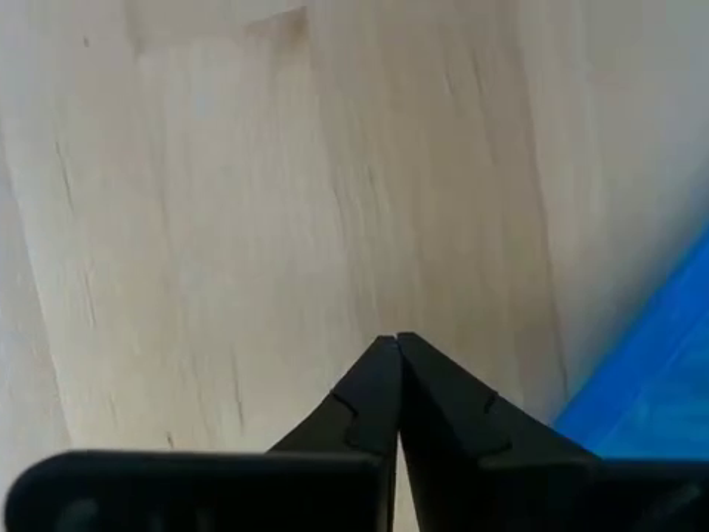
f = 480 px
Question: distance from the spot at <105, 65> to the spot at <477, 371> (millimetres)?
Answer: 125 millimetres

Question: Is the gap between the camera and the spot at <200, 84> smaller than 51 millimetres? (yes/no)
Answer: no

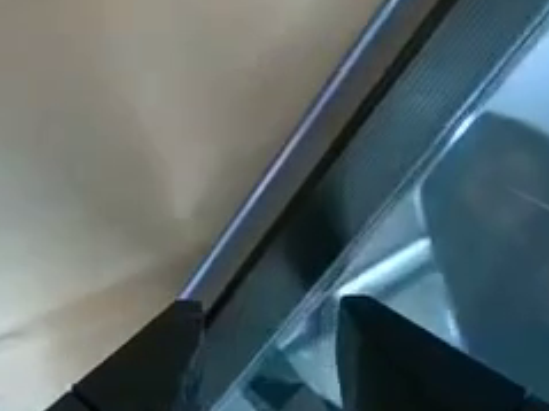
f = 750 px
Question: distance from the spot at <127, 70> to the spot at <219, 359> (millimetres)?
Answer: 55 millimetres

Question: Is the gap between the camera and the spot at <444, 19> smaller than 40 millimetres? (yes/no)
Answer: no

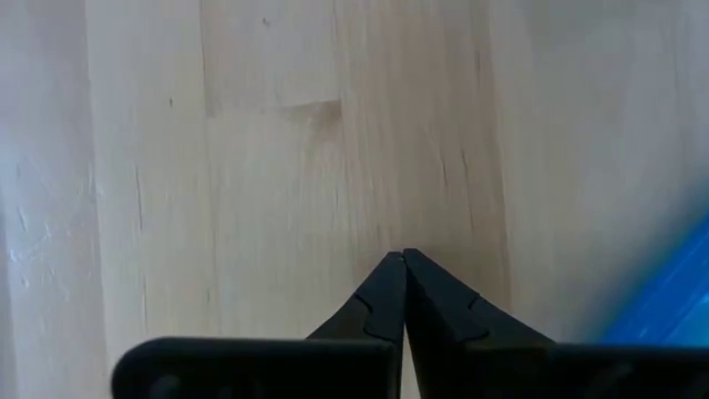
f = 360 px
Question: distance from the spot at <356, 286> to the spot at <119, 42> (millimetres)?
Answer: 127 millimetres

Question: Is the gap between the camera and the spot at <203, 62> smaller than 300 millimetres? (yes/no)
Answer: yes

